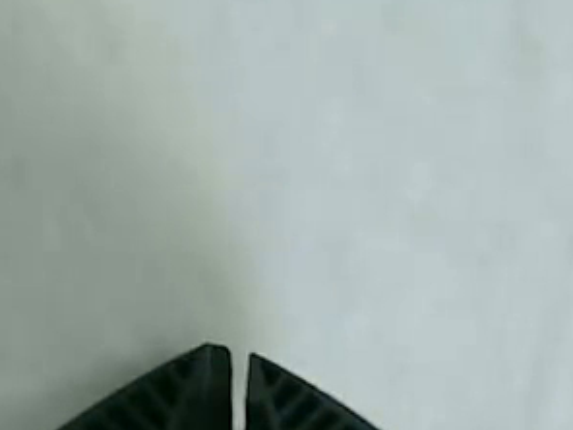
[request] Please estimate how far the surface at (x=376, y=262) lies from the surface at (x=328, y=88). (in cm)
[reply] 2.6 cm.
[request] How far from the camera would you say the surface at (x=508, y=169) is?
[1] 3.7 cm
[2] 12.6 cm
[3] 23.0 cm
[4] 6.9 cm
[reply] 2
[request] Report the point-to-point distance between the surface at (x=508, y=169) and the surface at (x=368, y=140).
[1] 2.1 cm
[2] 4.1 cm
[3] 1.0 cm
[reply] 1
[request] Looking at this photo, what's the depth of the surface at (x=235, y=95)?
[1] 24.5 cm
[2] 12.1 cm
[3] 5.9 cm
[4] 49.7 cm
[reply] 2
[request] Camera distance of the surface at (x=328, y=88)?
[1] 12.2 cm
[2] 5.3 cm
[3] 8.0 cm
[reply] 1
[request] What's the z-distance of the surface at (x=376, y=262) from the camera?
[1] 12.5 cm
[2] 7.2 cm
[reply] 1
